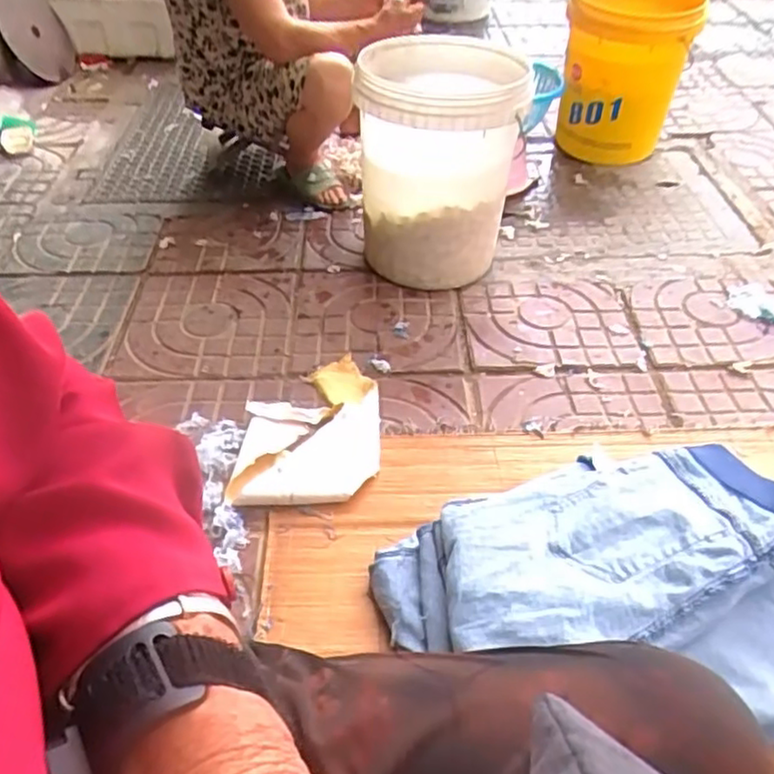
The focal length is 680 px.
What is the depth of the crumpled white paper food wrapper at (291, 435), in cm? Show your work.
Opposite edges: (234, 464), (380, 464)
Actual size ≈ 22.3 cm
Apparent size = 380 - 234 = 146 px
Distance from the camera = focal length * actual size / apparent size = 680 * 22.3 / 146 = 103.9 cm
